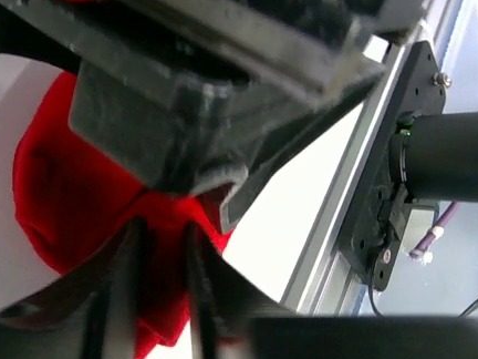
the red sock located at (x=72, y=187) L-R distance from jaws	0.029 m left
